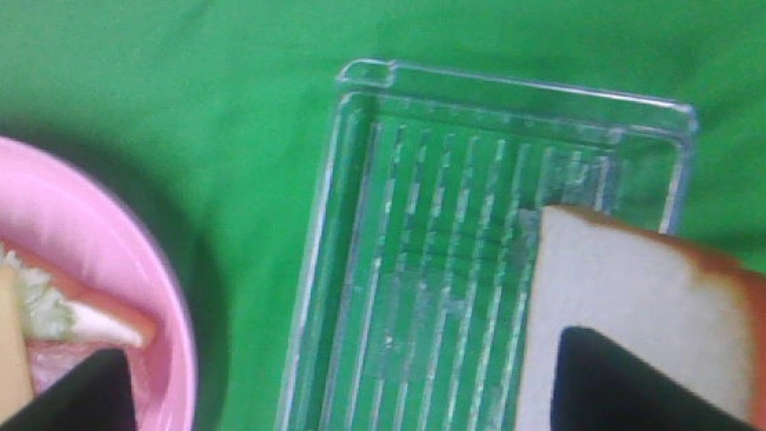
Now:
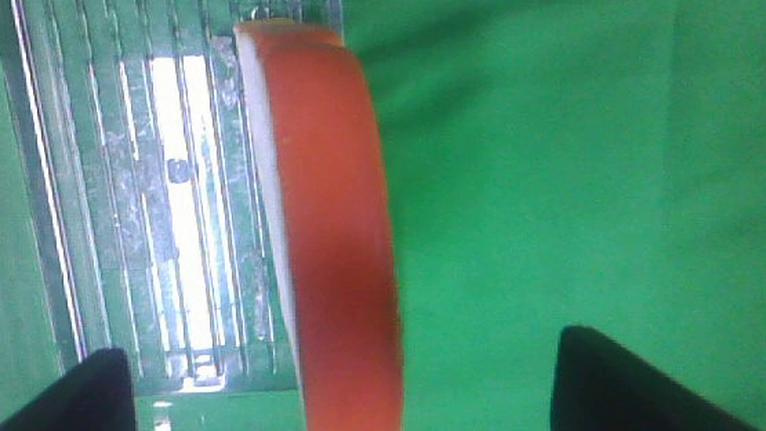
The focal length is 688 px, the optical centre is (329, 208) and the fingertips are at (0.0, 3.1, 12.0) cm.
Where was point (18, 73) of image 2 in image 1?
[354, 195]
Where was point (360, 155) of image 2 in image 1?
out of view
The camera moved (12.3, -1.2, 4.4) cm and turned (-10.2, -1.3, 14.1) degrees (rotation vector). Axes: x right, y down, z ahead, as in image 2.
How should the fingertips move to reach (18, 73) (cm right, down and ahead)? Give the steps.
Match in image 1: (354, 195)
Lens distortion: small
Corrected for the turn = (354, 195) rotated by (10.2, 1.3, -14.1) degrees = (351, 64)
Shift in x = 351 - 18 = 333 px
Pixels from centre = 351 - 329 = 22 px
Depth = (focal length × move right - pixels from centre × move ahead) / shift = (688 × 12.3 - 22 × 4.4) / 333 = (8462.4 - 96.8) / 333 = 8365.6 / 333 = 25.1 cm
Right of the camera = (x - centre x) × depth / focal length = (18 - 329) × 25.1 / 688 = -11.3 cm
Down from the camera = (y - centre y) × depth / focal length = (73 - 208) × 25.1 / 688 = -4.9 cm
Offset = (right, down, depth) - fingertips = (-11.3, -4.9, 25.1) - (0.0, 3.1, 12.0) = (-11.3, -8.0, 13.1) cm
Between the fingers? no
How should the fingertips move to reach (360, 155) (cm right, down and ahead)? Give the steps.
Match in image 1: out of view, so can't triangulate
Depth by eye ≈ 13.0 cm
Right of the camera = (x - centre x) × depth / focal length = (360 - 329) × 13.0 / 688 = 0.6 cm
Down from the camera = (y - centre y) × depth / focal length = (155 - 208) × 13.0 / 688 = -1.0 cm
Offset = (right, down, depth) - fingertips = (0.6, -1.0, 13.0) - (0.0, 3.1, 12.0) = (0.6, -4.1, 1.0) cm
Between the fingers? no
